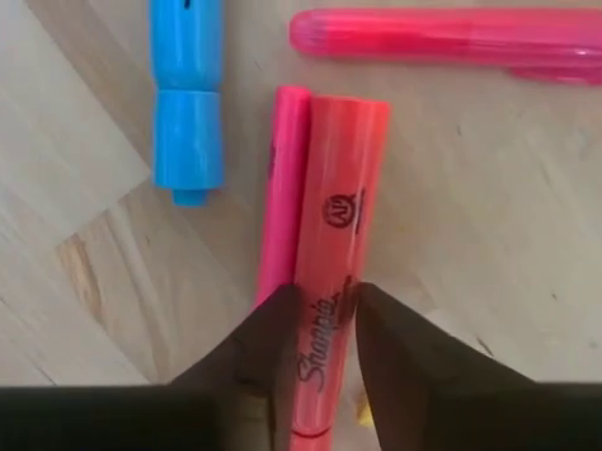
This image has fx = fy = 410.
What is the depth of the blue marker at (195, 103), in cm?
9.1
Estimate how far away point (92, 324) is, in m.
0.13
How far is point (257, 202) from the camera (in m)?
0.11
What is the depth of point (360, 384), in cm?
12.8
